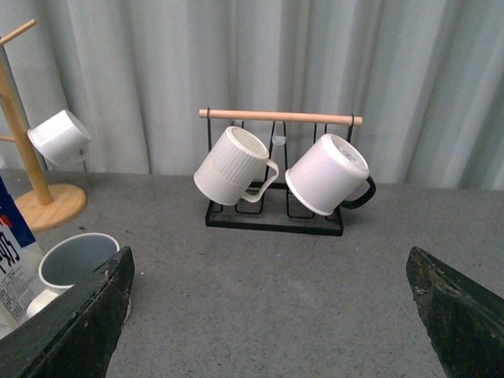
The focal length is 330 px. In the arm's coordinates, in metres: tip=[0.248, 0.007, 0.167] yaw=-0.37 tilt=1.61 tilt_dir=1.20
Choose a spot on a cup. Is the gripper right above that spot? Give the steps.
Cup: at (237, 157)
Going straight down, the gripper lands: below the picture
Offset right in the picture ≈ -0.012 m
Offset up in the picture ≈ 0.351 m
Picture right, in the arm's axes = (cos(yaw), sin(yaw)) = (cos(-0.37), sin(-0.37)) = (0.932, -0.362)
Picture up, in the arm's axes = (-sin(yaw), cos(yaw)) = (0.362, 0.932)
Move = offset right * picture right + offset up * picture up = -0.012 * (0.932, -0.362) + 0.351 * (0.362, 0.932) = (0.116, 0.331) m
New position = tip + move = (0.248, 0.007) + (0.116, 0.331) = (0.364, 0.338) m
Distance to move = sqrt(0.116^2 + 0.331^2) = 0.351 m
Lined up (within 0.02 m)? 0.351 >= 0.02, so no
